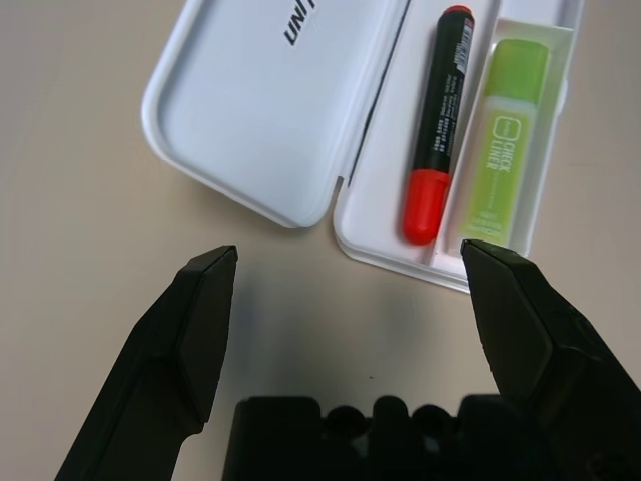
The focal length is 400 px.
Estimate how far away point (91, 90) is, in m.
0.223
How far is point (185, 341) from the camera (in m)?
0.079
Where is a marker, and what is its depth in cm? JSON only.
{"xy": [428, 184], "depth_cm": 17.9}
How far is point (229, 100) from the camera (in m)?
0.149
